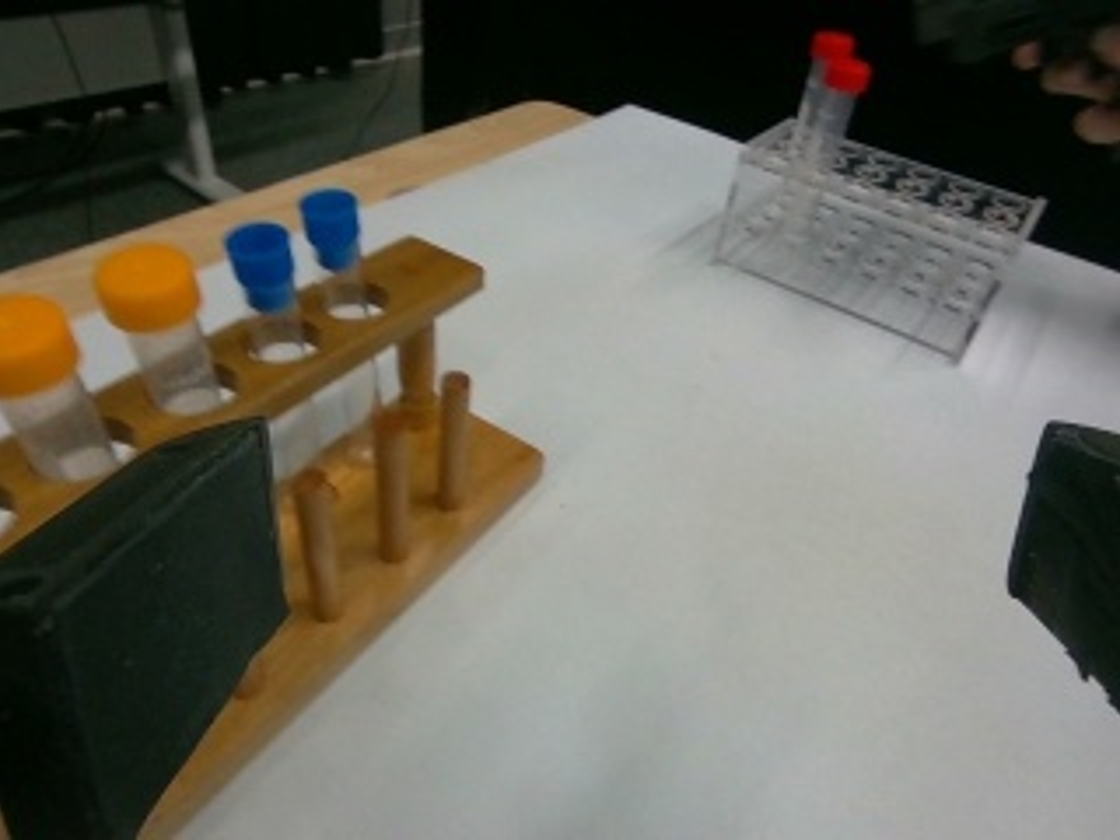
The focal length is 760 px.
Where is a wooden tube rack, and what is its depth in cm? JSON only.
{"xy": [421, 278], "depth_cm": 25.7}
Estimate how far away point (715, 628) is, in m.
0.267
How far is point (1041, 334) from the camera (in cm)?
45.4
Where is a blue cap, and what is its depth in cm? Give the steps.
Pixel: (257, 243)
Opposite edges: (255, 226), (267, 309)
Apparent span = sqrt((267 - 255)**2 + (309 - 226)**2) = 84 px
Actual span ~ 2.2 cm
Depth = focal length * actual span / apparent span = 760 * 2.2 / 84 = 19.9 cm
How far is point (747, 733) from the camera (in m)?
0.238
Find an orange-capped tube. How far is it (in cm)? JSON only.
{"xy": [8, 341], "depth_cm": 14.6}
